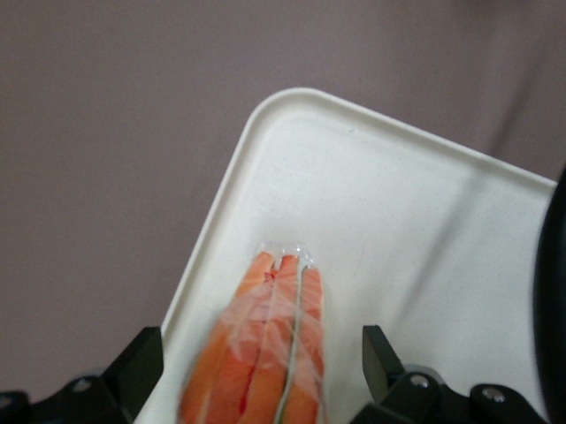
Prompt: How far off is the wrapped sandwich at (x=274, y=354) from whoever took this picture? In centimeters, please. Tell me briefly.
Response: Estimated at 14.7 centimeters.

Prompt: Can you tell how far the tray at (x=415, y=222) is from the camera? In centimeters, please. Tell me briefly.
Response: That's 20.1 centimeters.

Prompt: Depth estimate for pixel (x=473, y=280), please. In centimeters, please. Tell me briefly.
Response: The depth is 19.8 centimeters.

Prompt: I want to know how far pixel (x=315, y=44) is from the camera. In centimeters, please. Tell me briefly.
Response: Looks like 21.3 centimeters.

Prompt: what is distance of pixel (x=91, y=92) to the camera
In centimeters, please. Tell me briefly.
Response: Roughly 22.4 centimeters from the viewpoint.

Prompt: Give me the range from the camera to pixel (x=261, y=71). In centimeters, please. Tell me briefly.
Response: I'd estimate 21.5 centimeters.

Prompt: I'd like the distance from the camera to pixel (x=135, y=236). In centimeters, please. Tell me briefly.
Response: Maybe 21.7 centimeters.

